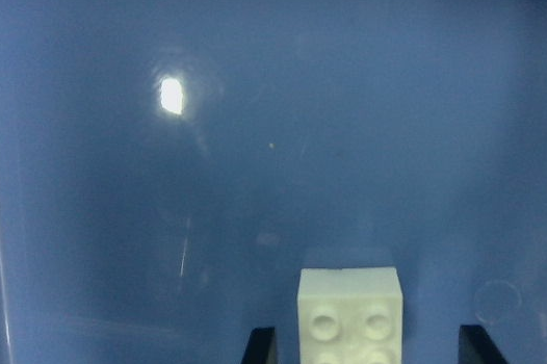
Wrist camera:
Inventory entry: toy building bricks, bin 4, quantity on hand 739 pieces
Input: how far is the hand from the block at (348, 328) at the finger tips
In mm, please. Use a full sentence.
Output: The Euclidean distance from the gripper fingertips to the block at (348, 328) is 10 mm.
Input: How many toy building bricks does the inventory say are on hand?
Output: The inventory lists 739 pieces on hand.
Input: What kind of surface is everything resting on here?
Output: It's a smooth, shiny blue surface with a few scratches.
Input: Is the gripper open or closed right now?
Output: It's open.
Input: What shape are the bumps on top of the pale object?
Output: Round studs.
